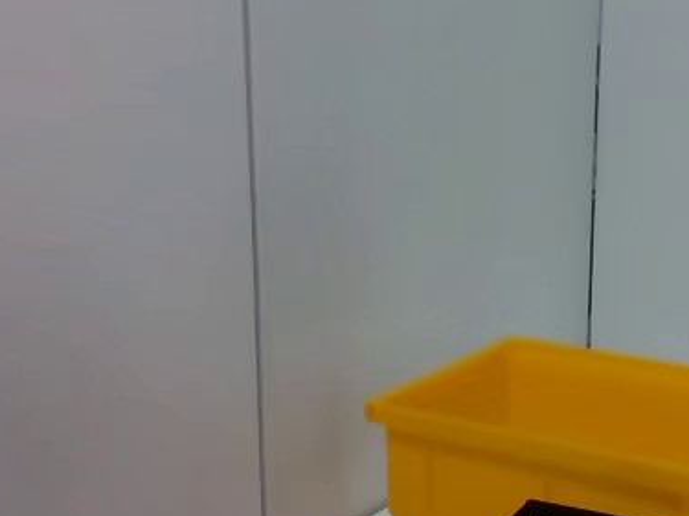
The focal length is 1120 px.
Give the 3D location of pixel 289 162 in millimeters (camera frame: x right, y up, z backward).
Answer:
(-29, 51, -597)

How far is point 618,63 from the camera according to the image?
86.4cm

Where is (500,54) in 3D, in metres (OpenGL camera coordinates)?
(0.105, 0.138, -0.753)

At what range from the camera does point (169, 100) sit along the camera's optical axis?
0.527 metres

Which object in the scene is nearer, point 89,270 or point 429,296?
point 89,270

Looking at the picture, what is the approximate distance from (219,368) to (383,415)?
3.99 inches

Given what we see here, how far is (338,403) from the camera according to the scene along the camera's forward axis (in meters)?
0.654

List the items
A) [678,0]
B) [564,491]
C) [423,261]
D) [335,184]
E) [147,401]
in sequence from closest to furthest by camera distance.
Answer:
[564,491] → [147,401] → [335,184] → [423,261] → [678,0]

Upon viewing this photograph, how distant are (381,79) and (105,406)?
0.254 metres

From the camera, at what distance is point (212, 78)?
21.53 inches

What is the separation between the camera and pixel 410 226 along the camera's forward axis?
27.27 inches

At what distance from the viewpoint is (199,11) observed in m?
0.536

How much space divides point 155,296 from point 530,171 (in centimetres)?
36.0

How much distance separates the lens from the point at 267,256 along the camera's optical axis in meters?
0.592

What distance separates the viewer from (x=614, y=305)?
2.957 feet

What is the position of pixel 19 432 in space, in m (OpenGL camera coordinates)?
(-0.137, -0.074, -0.484)

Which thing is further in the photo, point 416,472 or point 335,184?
point 335,184

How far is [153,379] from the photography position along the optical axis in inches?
21.21

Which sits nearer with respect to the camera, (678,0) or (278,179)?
(278,179)

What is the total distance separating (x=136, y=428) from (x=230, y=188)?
12.7 cm

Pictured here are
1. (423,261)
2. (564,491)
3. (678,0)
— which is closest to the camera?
(564,491)

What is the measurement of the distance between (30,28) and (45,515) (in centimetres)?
20.8

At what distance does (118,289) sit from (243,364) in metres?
0.096
